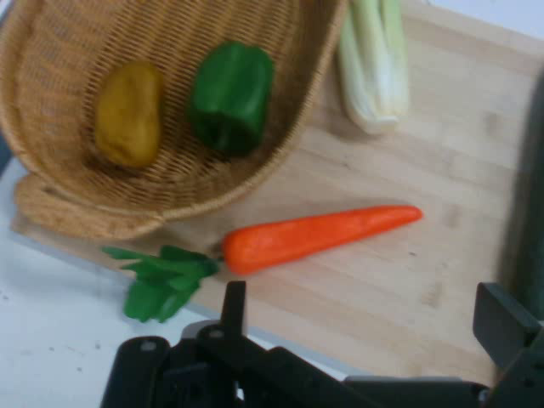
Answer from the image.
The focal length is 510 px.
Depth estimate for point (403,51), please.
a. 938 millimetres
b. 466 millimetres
b
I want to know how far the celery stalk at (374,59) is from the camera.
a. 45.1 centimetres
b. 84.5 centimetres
a
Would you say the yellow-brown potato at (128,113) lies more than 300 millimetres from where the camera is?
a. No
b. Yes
b
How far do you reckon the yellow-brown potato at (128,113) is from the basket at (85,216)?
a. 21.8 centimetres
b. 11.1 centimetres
b
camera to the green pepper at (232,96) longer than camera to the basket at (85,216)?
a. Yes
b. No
a
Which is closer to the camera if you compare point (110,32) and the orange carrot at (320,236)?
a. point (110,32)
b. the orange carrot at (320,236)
b
